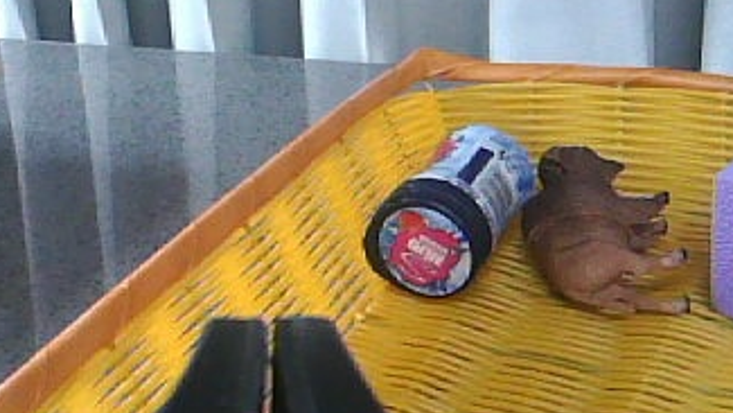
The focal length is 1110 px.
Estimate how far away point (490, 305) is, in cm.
45.8
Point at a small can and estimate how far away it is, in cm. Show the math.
Location: (434, 233)
Edges: (411, 179), (495, 242)
Apparent size = √((495 - 411)² + (242 - 179)²) = 105 px
True size ≈ 4.2 cm
Depth = focal length × true size / apparent size = 1110 × 4.2 / 105 = 44.4 cm
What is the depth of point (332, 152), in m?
0.475
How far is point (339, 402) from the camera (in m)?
0.092
